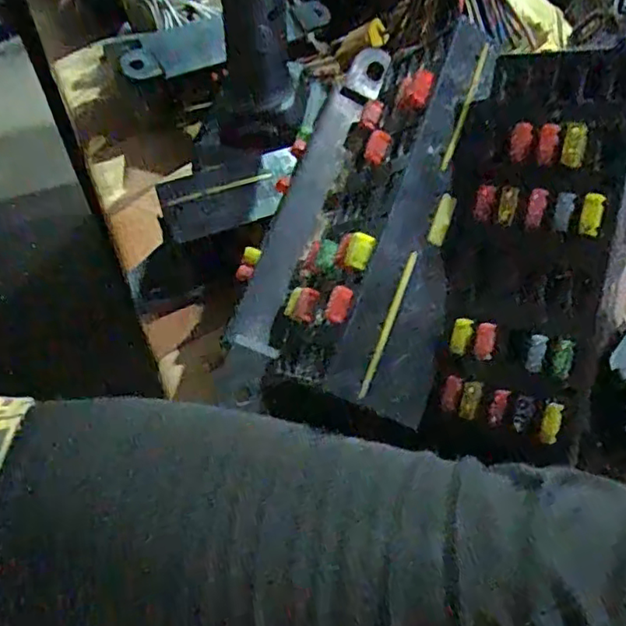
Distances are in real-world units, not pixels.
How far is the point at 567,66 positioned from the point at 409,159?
0.05 m

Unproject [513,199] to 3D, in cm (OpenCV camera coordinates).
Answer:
(6.1, -3.4, 18.0)

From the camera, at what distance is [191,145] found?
493 millimetres

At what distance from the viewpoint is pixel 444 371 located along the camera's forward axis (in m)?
0.19

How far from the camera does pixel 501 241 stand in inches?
7.32

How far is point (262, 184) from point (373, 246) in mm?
102

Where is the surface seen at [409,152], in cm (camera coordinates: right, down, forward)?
(3.2, -5.4, 20.0)

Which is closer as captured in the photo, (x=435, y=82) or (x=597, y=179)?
(x=597, y=179)

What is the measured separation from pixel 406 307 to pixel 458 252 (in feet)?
0.08

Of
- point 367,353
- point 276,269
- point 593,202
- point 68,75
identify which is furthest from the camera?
point 68,75

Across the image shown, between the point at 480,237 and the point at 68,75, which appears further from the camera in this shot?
the point at 68,75

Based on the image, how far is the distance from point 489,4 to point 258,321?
22.1 cm

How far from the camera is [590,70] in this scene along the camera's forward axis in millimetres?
170

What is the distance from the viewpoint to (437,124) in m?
0.20

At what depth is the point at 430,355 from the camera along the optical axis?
194 mm

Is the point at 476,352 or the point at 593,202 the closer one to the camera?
the point at 593,202

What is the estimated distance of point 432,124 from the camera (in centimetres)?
19.7

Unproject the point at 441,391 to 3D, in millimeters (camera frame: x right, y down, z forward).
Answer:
(41, 25, 192)

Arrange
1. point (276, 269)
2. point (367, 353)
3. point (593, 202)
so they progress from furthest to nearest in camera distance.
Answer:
point (276, 269) > point (367, 353) > point (593, 202)

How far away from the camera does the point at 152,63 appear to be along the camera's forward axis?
35.6 centimetres

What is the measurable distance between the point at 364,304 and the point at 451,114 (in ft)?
0.23

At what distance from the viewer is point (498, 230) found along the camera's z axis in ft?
0.61

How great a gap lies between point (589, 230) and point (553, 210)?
0.039 ft
